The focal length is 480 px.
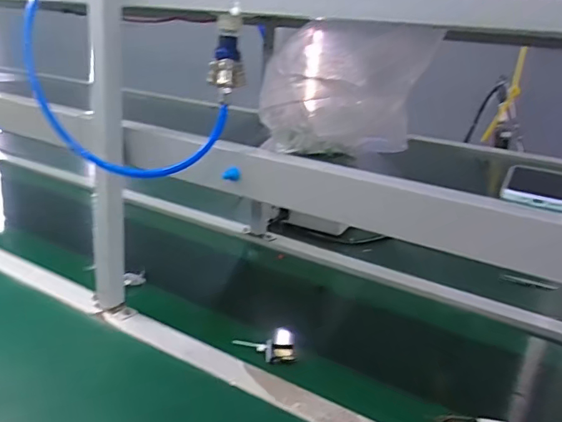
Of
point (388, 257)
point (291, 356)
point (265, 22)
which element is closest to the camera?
point (291, 356)

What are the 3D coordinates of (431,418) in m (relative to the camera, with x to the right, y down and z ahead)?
(0.202, 0.279, 0.646)

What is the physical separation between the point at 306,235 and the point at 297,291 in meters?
0.140

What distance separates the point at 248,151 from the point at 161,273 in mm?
651

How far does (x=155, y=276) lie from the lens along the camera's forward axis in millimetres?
1206

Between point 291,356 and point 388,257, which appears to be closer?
point 291,356

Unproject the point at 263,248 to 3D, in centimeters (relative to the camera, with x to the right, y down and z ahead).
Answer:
(-4.4, 9.4, 119.4)

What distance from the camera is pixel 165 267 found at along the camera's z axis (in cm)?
121.1

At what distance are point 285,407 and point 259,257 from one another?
591 mm

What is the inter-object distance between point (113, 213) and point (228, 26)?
33.4 cm

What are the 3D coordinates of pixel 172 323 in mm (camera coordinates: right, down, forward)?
(-174, 181, 774)

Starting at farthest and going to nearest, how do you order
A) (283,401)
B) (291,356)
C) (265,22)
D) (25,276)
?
(265,22) > (25,276) > (291,356) > (283,401)

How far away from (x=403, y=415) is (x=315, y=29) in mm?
567

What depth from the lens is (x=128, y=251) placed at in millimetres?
1187

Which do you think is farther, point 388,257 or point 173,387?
point 388,257

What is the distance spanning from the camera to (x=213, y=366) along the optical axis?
687 mm

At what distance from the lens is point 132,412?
0.682m

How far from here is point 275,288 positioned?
3.958 ft

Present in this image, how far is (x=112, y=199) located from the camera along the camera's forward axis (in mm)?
742

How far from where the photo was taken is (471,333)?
1.046 metres

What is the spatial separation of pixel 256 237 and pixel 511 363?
2.052ft

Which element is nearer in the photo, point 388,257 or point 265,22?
point 265,22

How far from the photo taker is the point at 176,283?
1.221 metres
